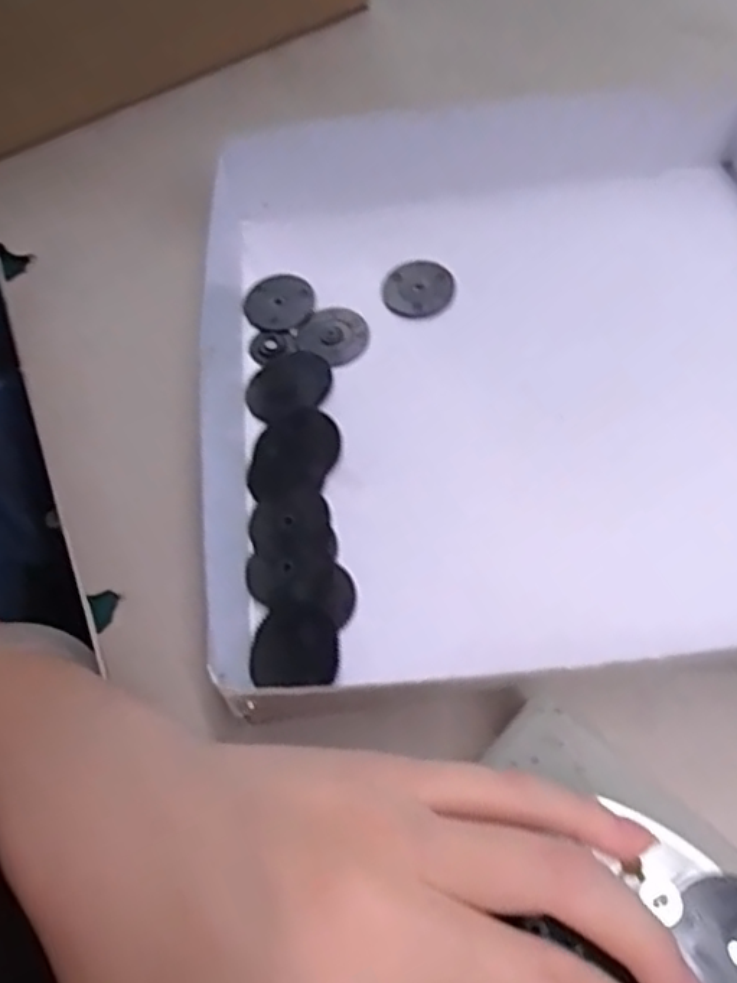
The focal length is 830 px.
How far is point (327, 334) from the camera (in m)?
0.30
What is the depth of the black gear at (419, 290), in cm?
31.0
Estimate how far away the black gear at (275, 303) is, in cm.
31.3
